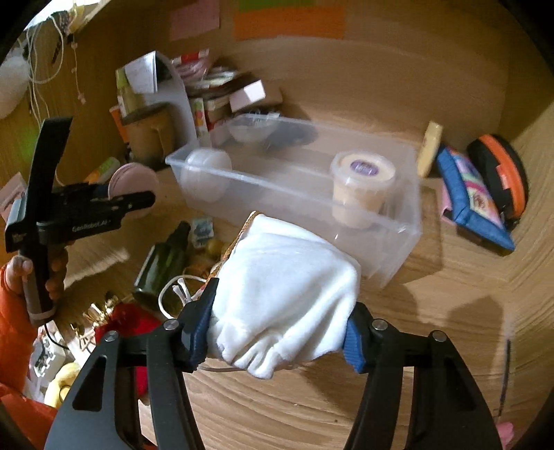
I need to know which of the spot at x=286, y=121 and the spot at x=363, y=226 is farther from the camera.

spot at x=286, y=121

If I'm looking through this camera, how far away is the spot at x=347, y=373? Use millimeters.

127

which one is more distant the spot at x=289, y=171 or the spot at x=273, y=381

spot at x=289, y=171

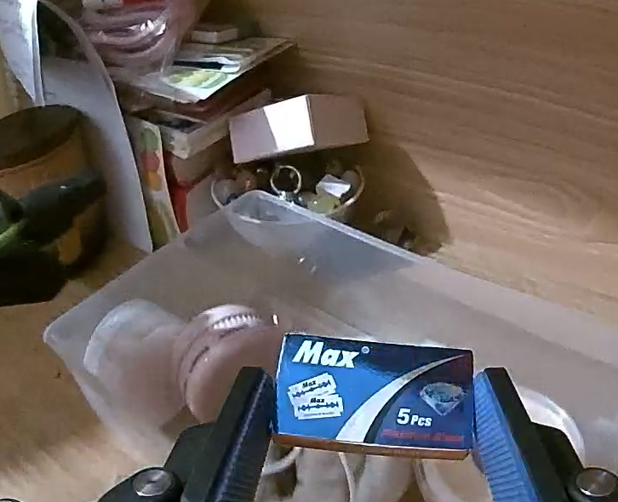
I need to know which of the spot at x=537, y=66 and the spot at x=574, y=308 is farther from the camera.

spot at x=574, y=308

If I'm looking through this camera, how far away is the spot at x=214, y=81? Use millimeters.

328

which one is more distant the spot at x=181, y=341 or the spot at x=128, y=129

spot at x=128, y=129

